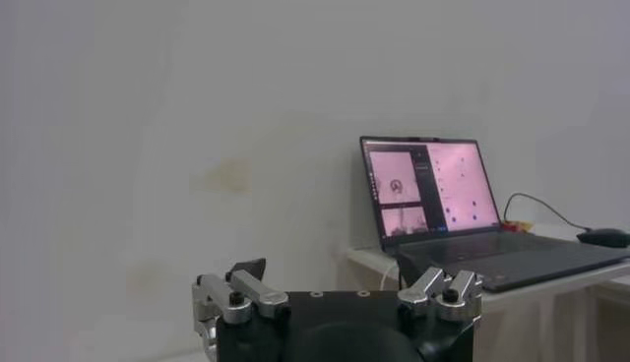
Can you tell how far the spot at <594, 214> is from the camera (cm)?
116.6 cm

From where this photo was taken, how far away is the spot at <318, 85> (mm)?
724 mm

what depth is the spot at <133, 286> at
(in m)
0.577 m

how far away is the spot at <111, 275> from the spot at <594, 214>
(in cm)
149.4 cm

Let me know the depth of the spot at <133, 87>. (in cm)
57.5 cm

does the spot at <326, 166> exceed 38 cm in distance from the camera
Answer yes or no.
Yes

